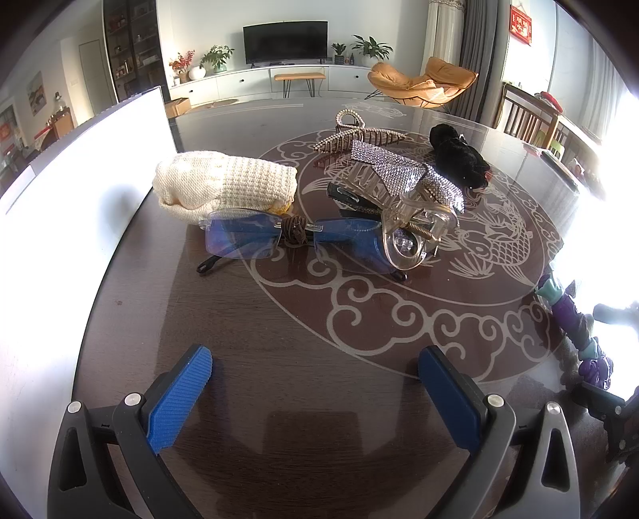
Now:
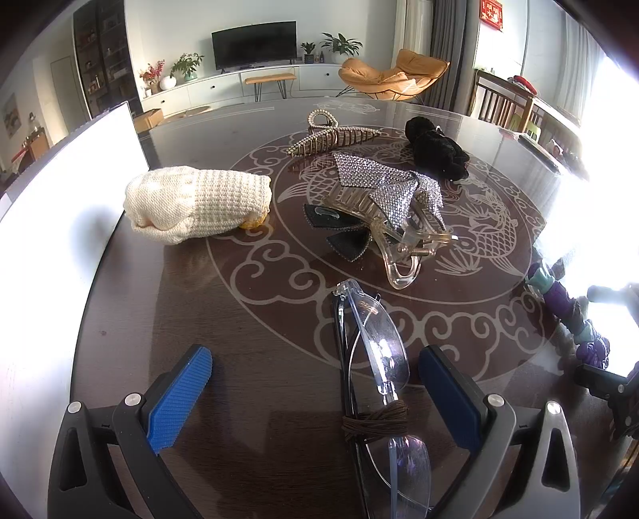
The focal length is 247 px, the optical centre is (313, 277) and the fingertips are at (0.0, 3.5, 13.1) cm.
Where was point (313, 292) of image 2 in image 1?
[329, 280]
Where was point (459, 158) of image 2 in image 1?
[479, 167]
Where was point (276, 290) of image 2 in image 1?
[294, 275]
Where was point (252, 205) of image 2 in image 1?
[278, 193]
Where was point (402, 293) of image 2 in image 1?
[414, 288]
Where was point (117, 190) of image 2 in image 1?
[144, 171]
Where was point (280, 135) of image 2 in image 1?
[307, 132]
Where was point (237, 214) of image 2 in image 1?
[262, 200]
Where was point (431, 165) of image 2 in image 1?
[452, 172]
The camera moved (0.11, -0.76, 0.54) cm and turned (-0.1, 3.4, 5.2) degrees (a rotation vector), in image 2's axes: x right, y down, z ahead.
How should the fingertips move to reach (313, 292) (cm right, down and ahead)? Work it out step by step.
Same point in image 1: (329, 280)
Lens distortion: small
Without the rotation = (329, 280) rotated by (0.1, -3.4, -5.2) degrees = (315, 279)
Parallax in y = 279 - 292 = -13 px
Pixels from centre = 279 - 277 = 2 px
Depth = (focal length × move down - pixels from centre × move ahead) / parallax = (247 × (-0.76) - 2 × 0.54) / (-13) = (-187.72 - 1.08) / (-13) = -188.8 / (-13) = 14.5 cm
Right of the camera = (x - centre x) × depth / focal length = (313 - 313) × 14.5 / 247 = 0.0 cm
Down from the camera = (y - centre y) × depth / focal length = (292 - 277) × 14.5 / 247 = 0.9 cm
From the fingertips = (right, down, depth) - fingertips = (0.0, 0.9, 14.5) - (0.0, 3.5, 13.1) = (0.0, -2.6, 1.4) cm
If I closed now, would that point be between the fingertips? no
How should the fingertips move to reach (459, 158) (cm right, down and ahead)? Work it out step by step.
Same point in image 1: (479, 167)
Lens distortion: too large to triangulate
Estimated depth ≈ 19.7 cm
Right of the camera ≈ 14.7 cm
Down from the camera ≈ -12.0 cm
From the fingertips = (right, down, depth) - fingertips = (14.7, -12.0, 19.7) - (0.0, 3.5, 13.1) = (14.7, -15.5, 6.6) cm
If I closed now, would that point be between the fingertips? no
